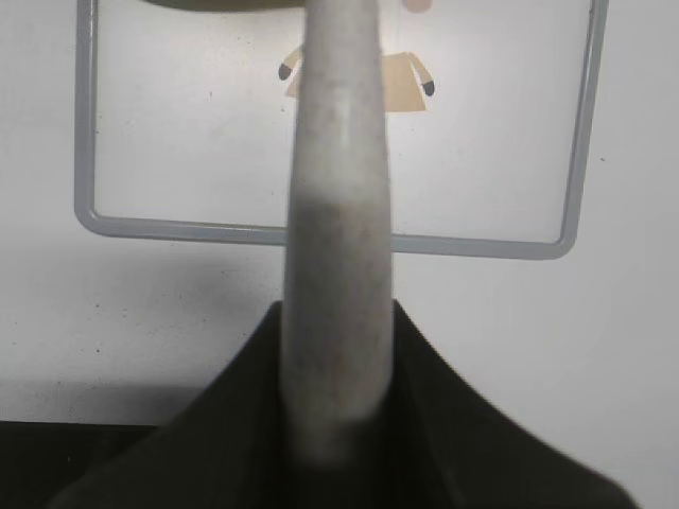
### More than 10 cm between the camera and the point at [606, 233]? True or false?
True

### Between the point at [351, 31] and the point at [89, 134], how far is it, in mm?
170 mm

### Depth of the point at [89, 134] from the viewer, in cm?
21.4 cm

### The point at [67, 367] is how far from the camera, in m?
0.232 m

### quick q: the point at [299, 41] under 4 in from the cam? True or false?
False

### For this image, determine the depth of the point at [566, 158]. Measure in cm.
24.1 cm

